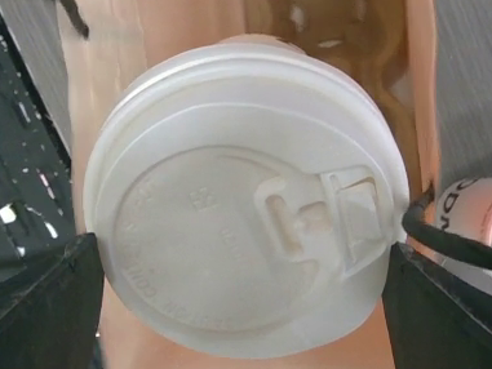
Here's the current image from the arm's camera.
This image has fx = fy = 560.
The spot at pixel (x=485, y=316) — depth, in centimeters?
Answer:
8.9
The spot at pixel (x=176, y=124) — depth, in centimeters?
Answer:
12.6
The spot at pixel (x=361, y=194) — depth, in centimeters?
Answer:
12.9
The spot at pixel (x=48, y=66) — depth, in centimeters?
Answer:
41.3
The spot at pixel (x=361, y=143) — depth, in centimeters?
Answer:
12.6
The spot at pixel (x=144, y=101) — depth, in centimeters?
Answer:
12.9
